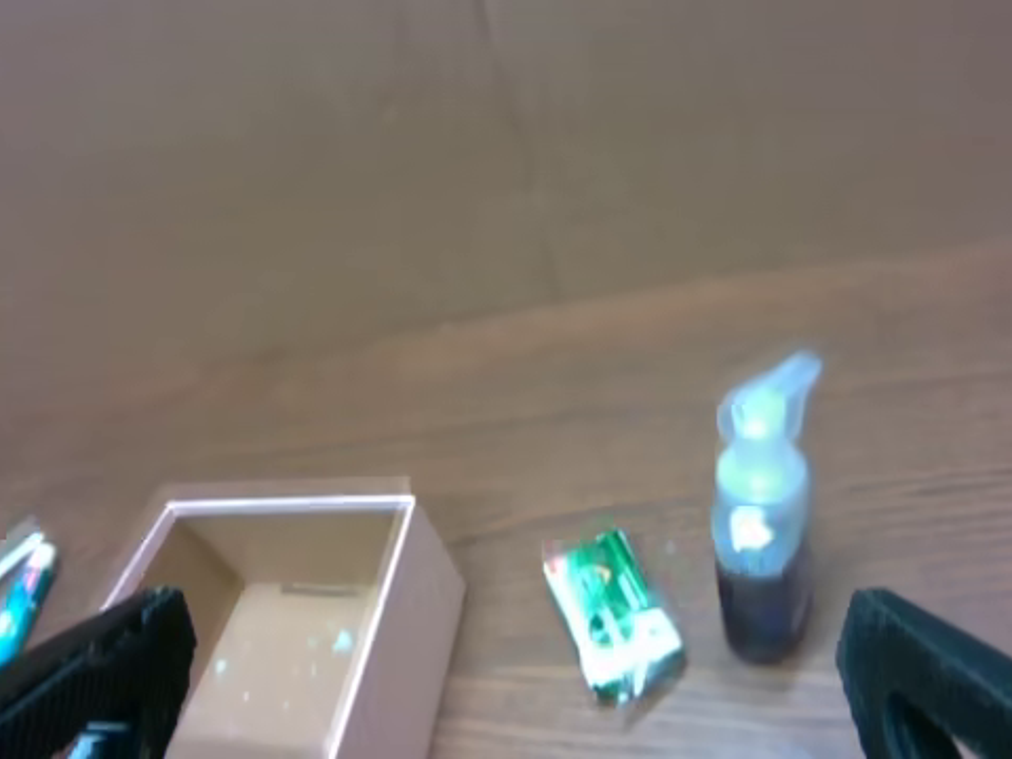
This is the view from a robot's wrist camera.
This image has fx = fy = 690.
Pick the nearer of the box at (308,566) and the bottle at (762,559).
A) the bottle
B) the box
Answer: A
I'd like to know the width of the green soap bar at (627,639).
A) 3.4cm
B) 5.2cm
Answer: B
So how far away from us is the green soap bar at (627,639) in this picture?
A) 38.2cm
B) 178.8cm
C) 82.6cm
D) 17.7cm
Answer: A
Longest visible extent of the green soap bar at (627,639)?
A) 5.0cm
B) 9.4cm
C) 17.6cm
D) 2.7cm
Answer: B
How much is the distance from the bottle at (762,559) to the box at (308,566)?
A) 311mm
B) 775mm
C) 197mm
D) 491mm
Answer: A
